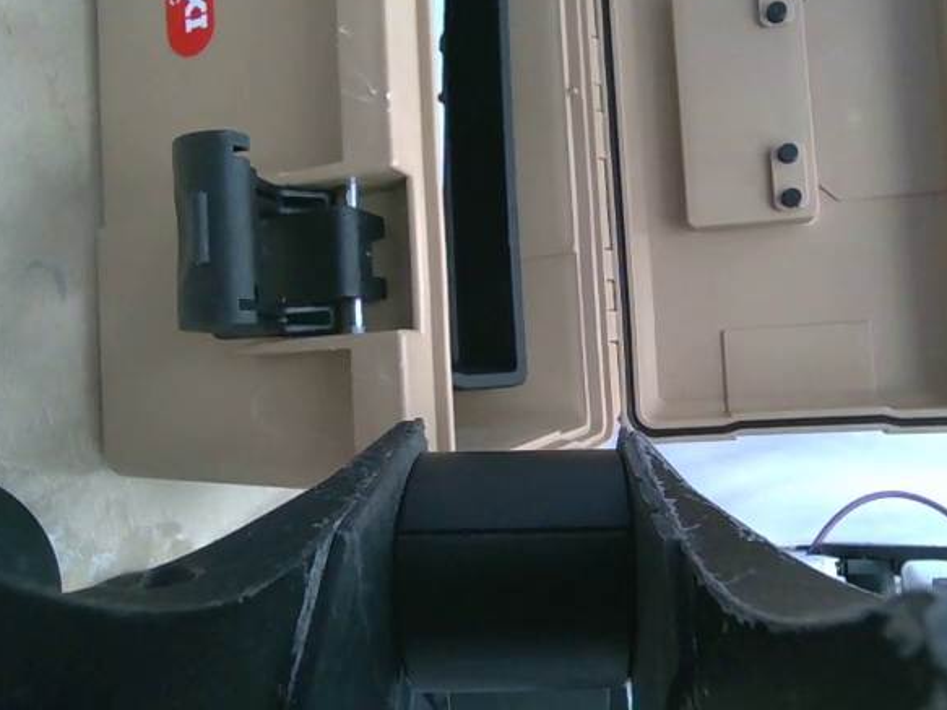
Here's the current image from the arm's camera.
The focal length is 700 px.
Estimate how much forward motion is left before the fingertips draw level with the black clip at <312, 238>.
88 mm.
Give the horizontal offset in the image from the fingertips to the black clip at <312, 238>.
Left 71 mm.
